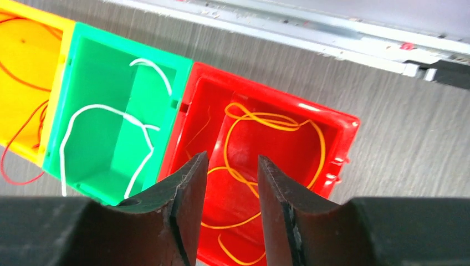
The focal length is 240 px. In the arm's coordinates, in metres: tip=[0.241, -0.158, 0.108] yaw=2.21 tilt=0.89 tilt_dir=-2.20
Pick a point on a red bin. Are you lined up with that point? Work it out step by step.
Red bin: pixel (287, 141)
Where the gripper would land if it went straight down: (266, 146)
Gap right in the image ≈ 0.021 m
Gap up in the image ≈ 0.006 m
Image right, in the arm's axes = (cos(yaw), sin(yaw)) = (cos(2.21), sin(2.21)) = (-0.597, 0.803)
Image up, in the arm's axes = (-sin(yaw), cos(yaw)) = (-0.803, -0.597)
Move = gap right × image right + gap up × image up = 0.021 × (-0.597, 0.803) + 0.006 × (-0.803, -0.597) = (-0.017, 0.013) m
Goal = tip + move = (0.241, -0.158) + (-0.017, 0.013) = (0.224, -0.145) m
Distance to move = √((-0.017)² + 0.013²) = 0.021 m
Lined up (within 0.02 m)? 0.021 ≥ 0.02, so no
